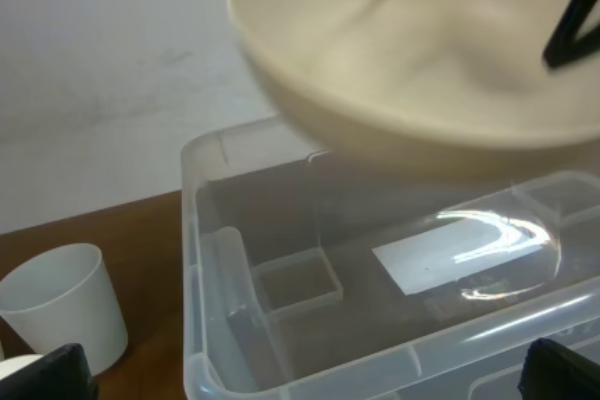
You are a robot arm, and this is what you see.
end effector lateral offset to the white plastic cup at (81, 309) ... 15.9 cm left
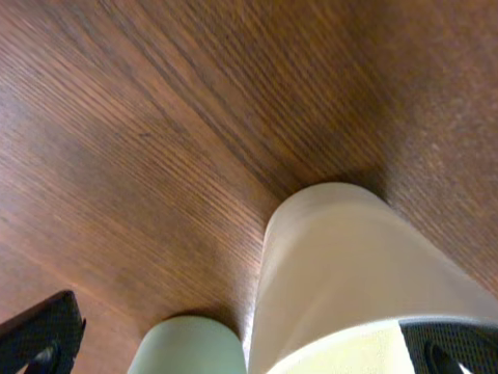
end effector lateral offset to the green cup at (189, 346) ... 2.6 cm left
